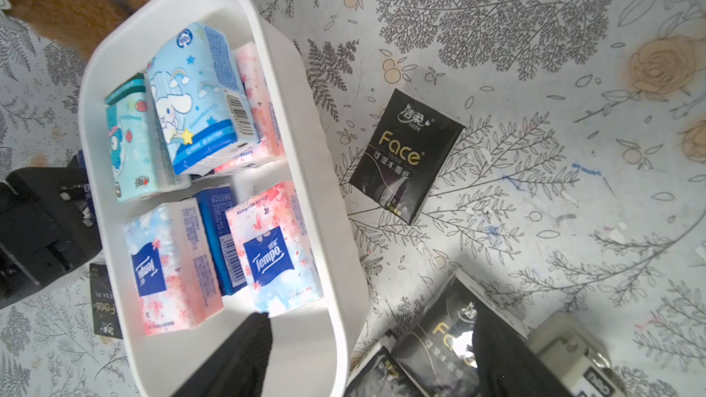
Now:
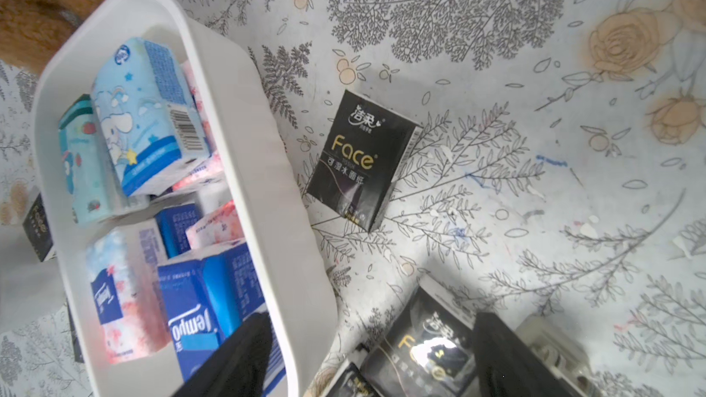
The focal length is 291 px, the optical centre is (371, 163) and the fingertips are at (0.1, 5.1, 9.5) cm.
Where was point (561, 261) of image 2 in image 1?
[589, 262]
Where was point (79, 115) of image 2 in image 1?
[132, 92]
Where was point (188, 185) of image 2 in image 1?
[230, 169]
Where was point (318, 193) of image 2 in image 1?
[362, 184]
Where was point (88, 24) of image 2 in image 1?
[150, 6]
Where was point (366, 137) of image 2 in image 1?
[414, 135]
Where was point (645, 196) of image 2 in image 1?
[672, 208]
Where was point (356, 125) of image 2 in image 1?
[405, 123]
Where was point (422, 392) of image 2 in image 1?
[453, 376]
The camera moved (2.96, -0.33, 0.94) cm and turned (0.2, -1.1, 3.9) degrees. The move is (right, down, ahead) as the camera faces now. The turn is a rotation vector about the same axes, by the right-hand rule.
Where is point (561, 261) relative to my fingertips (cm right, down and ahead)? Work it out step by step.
Same point in image 1: (589, 262)
Lens distortion: small
Corrected for the turn = (589, 262) rotated by (-0.2, 1.1, -3.9) degrees = (605, 249)
Parallax in x = 605 - 561 = 44 px
Pixels from centre = 605 - 371 = 234 px
Depth = (focal length * move right - pixels from centre * move ahead) / parallax = (291 * 2.96 - 234 * 0.94) / 44 = (861.36 - 219.96) / 44 = 641.4 / 44 = 14.6 cm
Right of the camera: about 9.6 cm
Down from the camera: about 4.6 cm
Offset = (right, down, depth) - fingertips = (9.6, 4.6, 14.6) - (0.1, 5.1, 9.5) = (9.5, -0.5, 5.1) cm
Between the fingers? no
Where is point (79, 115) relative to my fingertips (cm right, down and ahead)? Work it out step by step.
Same point in image 1: (132, 92)
Lens distortion: small
Corrected for the turn = (132, 92) rotated by (-0.2, 1.1, -3.9) degrees = (137, 110)
Parallax in x = 137 - 79 = 58 px
Pixels from centre = 137 - 371 = -234 px
Depth = (focal length * move right - pixels from centre * move ahead) / parallax = (291 * 2.96 - (-234) * 0.94) / 58 = (861.36 - (-219.96)) / 58 = 1081.32 / 58 = 18.6 cm
Right of the camera: about -18.8 cm
Down from the camera: about -2.9 cm
Offset = (right, down, depth) - fingertips = (-18.8, -2.9, 18.6) - (0.1, 5.1, 9.5) = (-18.9, -8.0, 9.1) cm
Between the fingers? no
